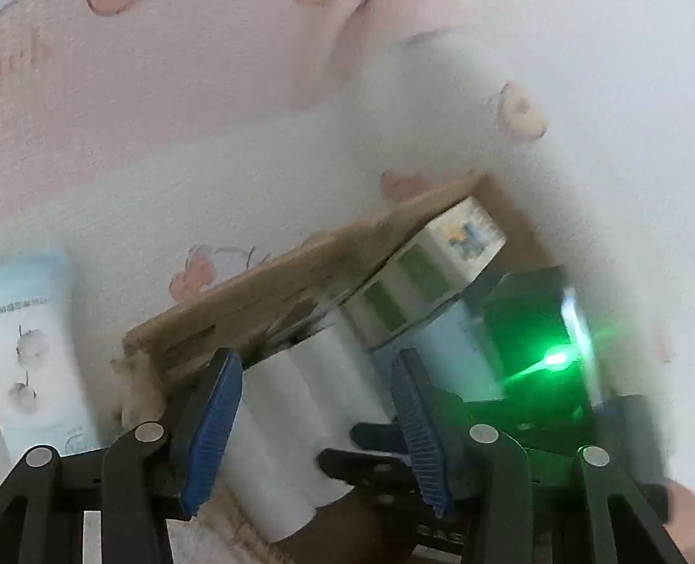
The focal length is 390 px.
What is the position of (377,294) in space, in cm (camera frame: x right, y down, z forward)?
(2.3, 1.0, 30.2)

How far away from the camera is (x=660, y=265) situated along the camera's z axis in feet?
1.062

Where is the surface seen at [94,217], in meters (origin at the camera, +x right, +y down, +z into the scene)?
(-0.216, -0.053, 0.283)

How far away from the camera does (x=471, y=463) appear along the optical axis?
2.86 inches

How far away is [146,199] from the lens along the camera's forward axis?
1.047ft

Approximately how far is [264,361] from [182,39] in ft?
1.001

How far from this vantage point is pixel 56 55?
0.720 ft

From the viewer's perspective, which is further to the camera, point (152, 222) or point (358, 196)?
point (358, 196)

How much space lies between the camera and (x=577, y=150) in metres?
0.323

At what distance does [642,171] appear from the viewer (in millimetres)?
326

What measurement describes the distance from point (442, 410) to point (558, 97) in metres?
0.390

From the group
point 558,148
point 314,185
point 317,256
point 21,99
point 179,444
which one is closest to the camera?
point 179,444

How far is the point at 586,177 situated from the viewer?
31.6 centimetres

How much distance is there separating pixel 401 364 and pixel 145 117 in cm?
34.8

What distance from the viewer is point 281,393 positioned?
9.34 inches

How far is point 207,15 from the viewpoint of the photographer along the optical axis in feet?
0.975

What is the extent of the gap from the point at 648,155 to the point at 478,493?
0.439 meters

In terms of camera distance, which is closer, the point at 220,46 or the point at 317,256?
the point at 317,256

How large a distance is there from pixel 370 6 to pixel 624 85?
11.80 inches

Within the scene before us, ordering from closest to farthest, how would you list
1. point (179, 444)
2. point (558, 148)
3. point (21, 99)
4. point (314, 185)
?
point (179, 444)
point (21, 99)
point (558, 148)
point (314, 185)

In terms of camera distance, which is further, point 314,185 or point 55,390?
point 314,185

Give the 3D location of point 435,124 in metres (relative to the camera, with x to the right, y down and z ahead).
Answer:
(0.087, -0.151, 0.350)

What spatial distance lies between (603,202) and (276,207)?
1.088 feet
